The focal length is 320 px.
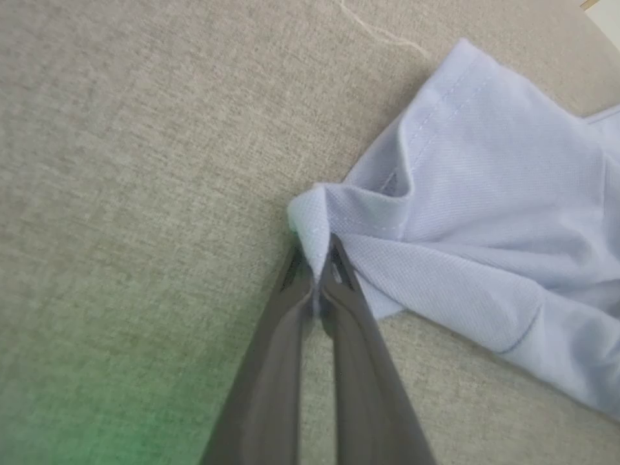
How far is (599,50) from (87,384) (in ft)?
1.138

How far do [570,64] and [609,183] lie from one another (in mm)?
103

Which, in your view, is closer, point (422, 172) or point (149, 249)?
point (149, 249)

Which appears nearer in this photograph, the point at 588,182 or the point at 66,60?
the point at 66,60

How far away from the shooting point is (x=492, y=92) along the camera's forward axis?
12.2 cm

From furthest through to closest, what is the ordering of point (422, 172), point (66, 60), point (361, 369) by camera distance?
point (422, 172)
point (66, 60)
point (361, 369)

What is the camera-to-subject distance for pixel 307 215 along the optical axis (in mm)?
90

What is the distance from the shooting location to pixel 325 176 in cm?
11.2

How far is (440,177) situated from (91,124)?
117mm

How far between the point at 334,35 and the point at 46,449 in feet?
0.527

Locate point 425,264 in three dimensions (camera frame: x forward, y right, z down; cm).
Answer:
(10.6, 3.9, 1.1)

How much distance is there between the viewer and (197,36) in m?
0.101

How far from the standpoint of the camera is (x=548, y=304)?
0.121 metres

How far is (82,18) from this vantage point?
89 millimetres

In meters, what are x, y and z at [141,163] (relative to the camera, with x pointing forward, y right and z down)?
(0.089, -0.049, -0.020)

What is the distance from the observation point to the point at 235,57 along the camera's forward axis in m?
0.105

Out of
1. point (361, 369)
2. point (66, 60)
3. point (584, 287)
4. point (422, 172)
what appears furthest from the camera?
point (584, 287)

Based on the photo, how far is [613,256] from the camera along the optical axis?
145mm

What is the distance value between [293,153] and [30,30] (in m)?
0.084

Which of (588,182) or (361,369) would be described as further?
(588,182)

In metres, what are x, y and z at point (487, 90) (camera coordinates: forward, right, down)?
(0.121, 0.070, -0.056)

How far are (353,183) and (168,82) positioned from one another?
6.9 cm

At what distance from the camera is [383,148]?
116mm
